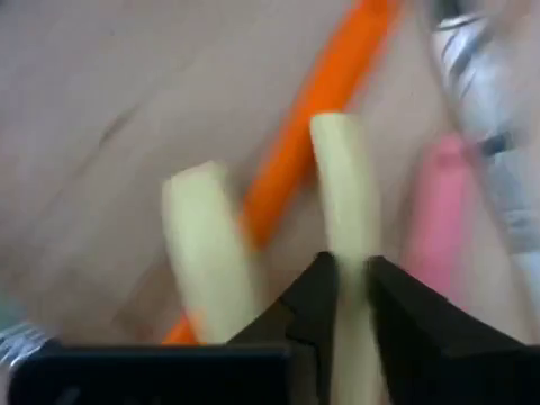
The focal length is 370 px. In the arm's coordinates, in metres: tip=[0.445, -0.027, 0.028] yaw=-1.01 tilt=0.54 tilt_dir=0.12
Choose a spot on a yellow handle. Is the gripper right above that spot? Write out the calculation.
Yellow handle: pixel (343, 243)
Spot straight below the gripper: (351, 269)
Error right in the picture ≈ -0.002 m
Error up in the picture ≈ 0.007 m
Picture right, in the arm's axes = (cos(yaw), sin(yaw)) = (cos(-1.01), sin(-1.01)) = (0.532, -0.847)
Picture up, in the arm's axes = (-sin(yaw), cos(yaw)) = (0.847, 0.532)
Move = error right * picture right + error up * picture up = -0.002 * (0.532, -0.847) + 0.007 * (0.847, 0.532) = (0.005, 0.005) m
New position = tip + move = (0.445, -0.027) + (0.005, 0.005) = (0.450, -0.022) m
Length of the move = sqrt(0.005^2 + 0.005^2) = 0.007 m
Lined up (within 0.02 m)? 0.007 < 0.02, so yes
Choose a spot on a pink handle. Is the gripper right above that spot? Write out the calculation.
Pink handle: pixel (444, 214)
Spot straight below the gripper: (351, 269)
Error right in the picture ≈ 0.034 m
Error up in the picture ≈ 0.017 m
Picture right, in the arm's axes = (cos(yaw), sin(yaw)) = (cos(-1.01), sin(-1.01)) = (0.532, -0.847)
Picture up, in the arm's axes = (-sin(yaw), cos(yaw)) = (0.847, 0.532)
Move = error right * picture right + error up * picture up = 0.034 * (0.532, -0.847) + 0.017 * (0.847, 0.532) = (0.032, -0.020) m
New position = tip + move = (0.445, -0.027) + (0.032, -0.020) = (0.477, -0.047) m
Length of the move = sqrt(0.032^2 + (-0.020)^2) = 0.038 m
Lined up (within 0.02 m)? 0.038 >= 0.02, so no
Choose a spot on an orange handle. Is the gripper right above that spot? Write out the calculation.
Orange handle: pixel (331, 79)
Spot straight below the gripper: (351, 269)
Error right in the picture ≈ -0.006 m
Error up in the picture ≈ 0.060 m
Picture right, in the arm's axes = (cos(yaw), sin(yaw)) = (cos(-1.01), sin(-1.01)) = (0.532, -0.847)
Picture up, in the arm's axes = (-sin(yaw), cos(yaw)) = (0.847, 0.532)
Move = error right * picture right + error up * picture up = -0.006 * (0.532, -0.847) + 0.060 * (0.847, 0.532) = (0.048, 0.037) m
New position = tip + move = (0.445, -0.027) + (0.048, 0.037) = (0.493, 0.010) m
Length of the move = sqrt(0.048^2 + 0.037^2) = 0.061 m
Lined up (within 0.02 m)? 0.061 >= 0.02, so no
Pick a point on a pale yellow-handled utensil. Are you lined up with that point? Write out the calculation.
Pale yellow-handled utensil: pixel (341, 179)
Spot straight below the gripper: (351, 269)
Error right in the picture ≈ -0.003 m
Error up in the picture ≈ 0.027 m
Picture right, in the arm's axes = (cos(yaw), sin(yaw)) = (cos(-1.01), sin(-1.01)) = (0.532, -0.847)
Picture up, in the arm's axes = (-sin(yaw), cos(yaw)) = (0.847, 0.532)
Move = error right * picture right + error up * picture up = -0.003 * (0.532, -0.847) + 0.027 * (0.847, 0.532) = (0.021, 0.017) m
New position = tip + move = (0.445, -0.027) + (0.021, 0.017) = (0.466, -0.010) m
Length of the move = sqrt(0.021^2 + 0.017^2) = 0.027 m
Lined up (within 0.02 m)? 0.027 >= 0.02, so no
